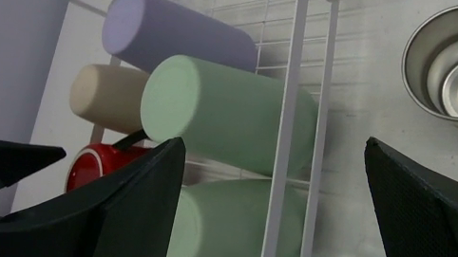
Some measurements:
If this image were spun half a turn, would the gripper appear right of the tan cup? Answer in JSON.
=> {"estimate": "no"}
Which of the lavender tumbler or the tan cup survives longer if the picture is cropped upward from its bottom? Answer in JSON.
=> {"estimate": "the lavender tumbler"}
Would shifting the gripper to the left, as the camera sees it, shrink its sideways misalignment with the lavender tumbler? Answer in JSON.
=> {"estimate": "yes"}
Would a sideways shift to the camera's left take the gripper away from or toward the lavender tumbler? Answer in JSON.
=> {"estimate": "toward"}
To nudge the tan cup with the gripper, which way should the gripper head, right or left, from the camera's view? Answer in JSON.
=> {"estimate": "left"}
